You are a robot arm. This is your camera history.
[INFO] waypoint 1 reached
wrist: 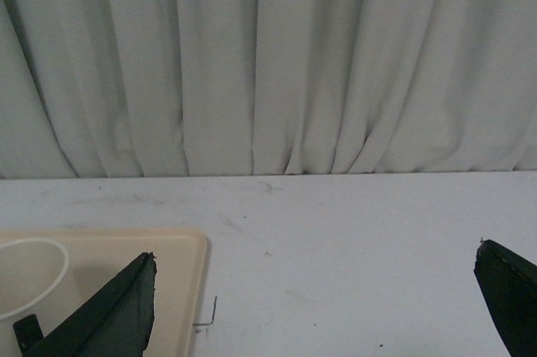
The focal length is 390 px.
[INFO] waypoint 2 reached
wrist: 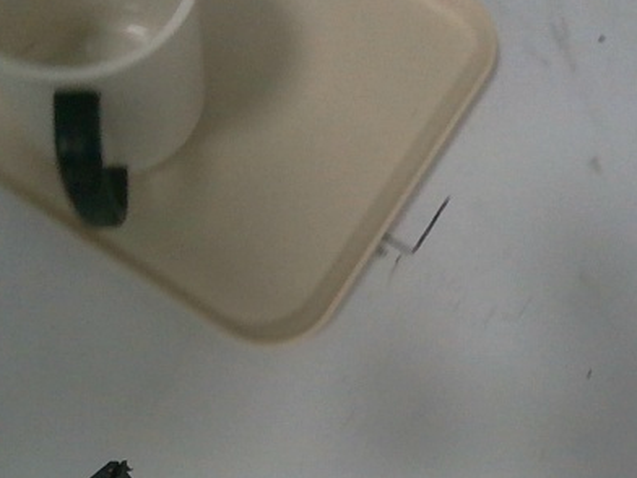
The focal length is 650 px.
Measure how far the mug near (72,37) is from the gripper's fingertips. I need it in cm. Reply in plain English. Estimated at 29.9 cm.
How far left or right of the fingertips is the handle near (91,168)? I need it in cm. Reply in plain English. 8.9 cm left.
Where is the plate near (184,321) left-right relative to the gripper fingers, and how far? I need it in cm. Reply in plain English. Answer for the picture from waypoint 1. 9.2 cm left, approximately.
